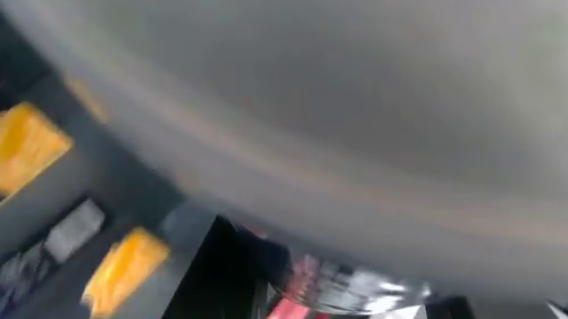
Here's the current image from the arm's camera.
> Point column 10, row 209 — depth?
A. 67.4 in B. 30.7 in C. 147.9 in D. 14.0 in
D
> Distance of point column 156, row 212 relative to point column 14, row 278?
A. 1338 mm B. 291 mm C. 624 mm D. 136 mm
D
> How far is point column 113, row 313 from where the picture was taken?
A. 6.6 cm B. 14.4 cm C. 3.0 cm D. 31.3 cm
D
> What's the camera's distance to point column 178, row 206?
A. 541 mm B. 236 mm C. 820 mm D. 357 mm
D
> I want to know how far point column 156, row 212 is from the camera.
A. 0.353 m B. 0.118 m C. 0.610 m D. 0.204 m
A
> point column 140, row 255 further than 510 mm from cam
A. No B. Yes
A
